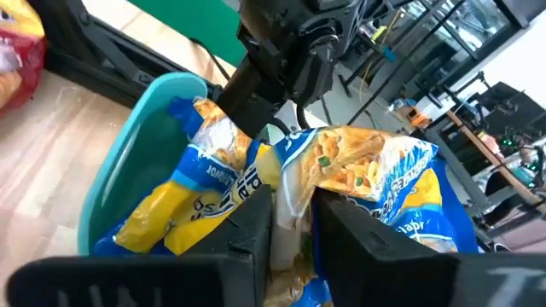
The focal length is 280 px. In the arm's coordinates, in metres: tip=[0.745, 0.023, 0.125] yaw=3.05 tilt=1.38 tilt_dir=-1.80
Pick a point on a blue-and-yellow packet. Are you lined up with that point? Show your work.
Blue-and-yellow packet: pixel (375, 180)
Spot straight below the gripper: (299, 199)
Offset right in the picture ≈ 0.018 m
Offset up in the picture ≈ 0.001 m
Picture right, in the arm's axes = (cos(yaw), sin(yaw)) = (cos(3.05), sin(3.05)) = (-0.996, 0.091)
Picture up, in the arm's axes = (-sin(yaw), cos(yaw)) = (-0.091, -0.996)
Move = offset right × picture right + offset up × picture up = 0.018 × (-0.996, 0.091) + 0.001 × (-0.091, -0.996) = (-0.018, 0.001) m
Target = tip + move = (0.745, 0.023) + (-0.018, 0.001) = (0.727, 0.024) m
Length of the move = √((-0.018)² + 0.001²) = 0.018 m
Lined up (within 0.02 m)? 0.018 < 0.02, so yes
